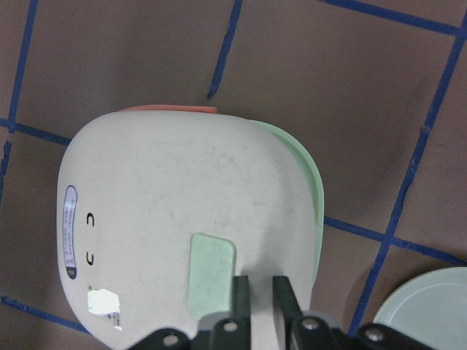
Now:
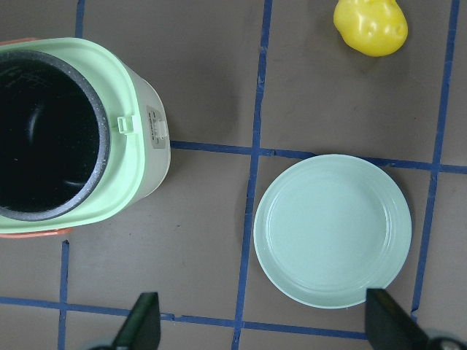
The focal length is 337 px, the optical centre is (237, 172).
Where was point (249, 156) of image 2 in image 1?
[379, 243]
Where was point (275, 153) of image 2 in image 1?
[410, 246]
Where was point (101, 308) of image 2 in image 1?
out of view
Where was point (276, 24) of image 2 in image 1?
[449, 104]
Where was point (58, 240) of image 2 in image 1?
hidden
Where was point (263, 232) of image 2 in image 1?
hidden
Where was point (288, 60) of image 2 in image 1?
[452, 147]
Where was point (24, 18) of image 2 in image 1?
[163, 41]
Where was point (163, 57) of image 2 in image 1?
[307, 115]
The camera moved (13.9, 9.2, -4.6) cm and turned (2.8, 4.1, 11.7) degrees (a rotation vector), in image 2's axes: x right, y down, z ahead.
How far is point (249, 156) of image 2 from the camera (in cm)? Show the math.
Match in image 1: (379, 243)
Lens distortion: small
Corrected for the turn = (379, 243) rotated by (-2.8, -4.1, -11.7) degrees = (365, 231)
Shift in x = 365 − 249 = 116 px
Pixels from centre = 365 − 237 = 128 px
Depth = (focal length × move right − pixels from centre × move ahead) ÷ shift = (337 × 13.9 − 128 × (-4.6)) ÷ 116 = (4684.3 − (-588.8)) ÷ 116 = 5273.1 ÷ 116 = 45.5 cm
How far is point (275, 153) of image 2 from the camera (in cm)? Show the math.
Match in image 1: (410, 246)
Lens distortion: small
Corrected for the turn = (410, 246) rotated by (-2.8, -4.1, -11.7) degrees = (395, 227)
Shift in x = 395 − 275 = 120 px
Pixels from centre = 395 − 237 = 158 px
Depth = (focal length × move right − pixels from centre × move ahead) ÷ shift = (337 × 13.9 − 158 × (-4.6)) ÷ 120 = (4684.3 − (-726.8)) ÷ 120 = 5411.1 ÷ 120 = 45.1 cm
